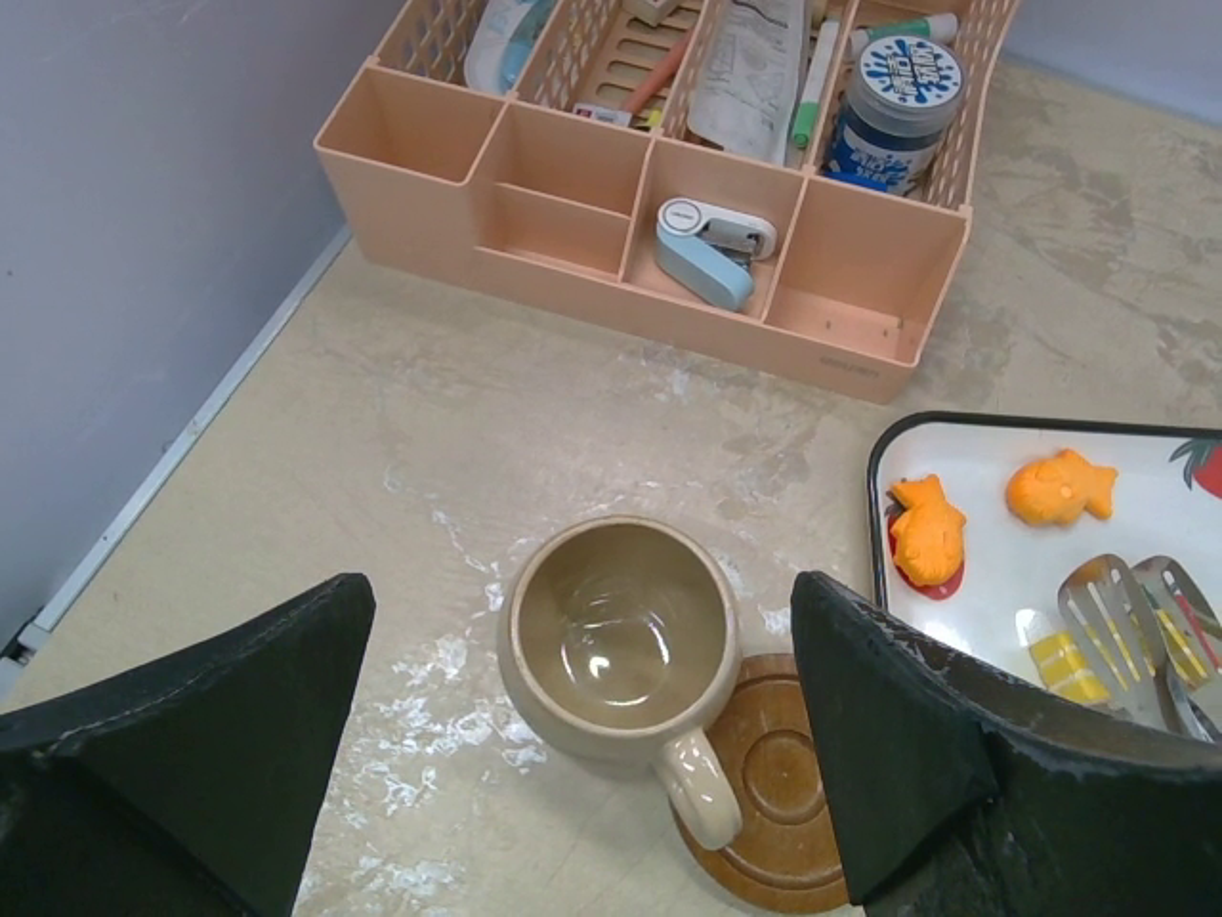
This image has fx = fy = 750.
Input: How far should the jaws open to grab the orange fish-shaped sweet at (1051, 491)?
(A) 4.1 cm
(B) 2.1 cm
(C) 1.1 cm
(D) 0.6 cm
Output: A
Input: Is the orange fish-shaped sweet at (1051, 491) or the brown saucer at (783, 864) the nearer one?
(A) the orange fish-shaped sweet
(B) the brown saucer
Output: B
